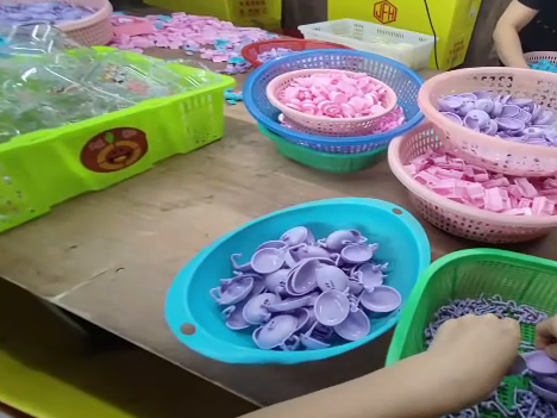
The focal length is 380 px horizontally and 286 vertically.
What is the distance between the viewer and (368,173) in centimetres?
71.5

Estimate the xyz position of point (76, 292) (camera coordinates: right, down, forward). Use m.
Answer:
(-0.220, 0.124, 0.606)

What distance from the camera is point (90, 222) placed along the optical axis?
710 mm

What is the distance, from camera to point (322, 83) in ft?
2.144

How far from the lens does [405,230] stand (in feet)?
1.594

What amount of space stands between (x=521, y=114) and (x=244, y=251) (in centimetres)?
53.2

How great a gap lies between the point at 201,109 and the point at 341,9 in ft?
5.230

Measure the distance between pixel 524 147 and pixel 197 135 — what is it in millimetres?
613

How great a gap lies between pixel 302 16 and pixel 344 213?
8.797 feet

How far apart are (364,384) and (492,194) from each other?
1.087 feet

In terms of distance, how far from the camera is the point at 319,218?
57.0 centimetres

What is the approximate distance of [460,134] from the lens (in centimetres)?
46.6

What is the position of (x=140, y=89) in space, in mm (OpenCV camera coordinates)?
(-222, -275, 731)

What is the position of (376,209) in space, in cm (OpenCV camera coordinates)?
(12.9, 0.5, 52.2)

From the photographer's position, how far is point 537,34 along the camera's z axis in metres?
0.959

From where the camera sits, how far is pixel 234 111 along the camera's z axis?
37.46 inches

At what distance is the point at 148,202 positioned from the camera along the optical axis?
0.732 meters
